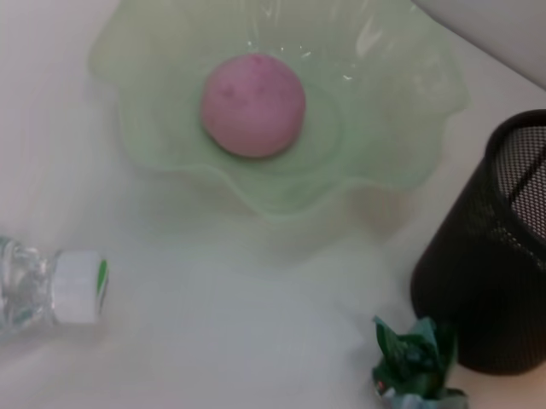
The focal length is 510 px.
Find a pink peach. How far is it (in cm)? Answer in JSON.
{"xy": [253, 104], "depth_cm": 30.4}
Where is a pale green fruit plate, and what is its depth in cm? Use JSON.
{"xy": [384, 129], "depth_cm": 34.4}
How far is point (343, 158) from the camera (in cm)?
33.9
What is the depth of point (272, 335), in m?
0.264
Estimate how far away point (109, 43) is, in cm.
31.5
